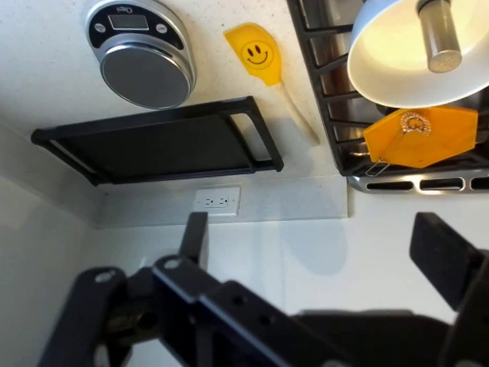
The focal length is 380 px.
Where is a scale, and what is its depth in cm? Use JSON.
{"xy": [135, 29], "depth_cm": 48.0}
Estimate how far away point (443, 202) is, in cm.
78.8
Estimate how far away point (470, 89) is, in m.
0.434
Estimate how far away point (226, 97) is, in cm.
62.4
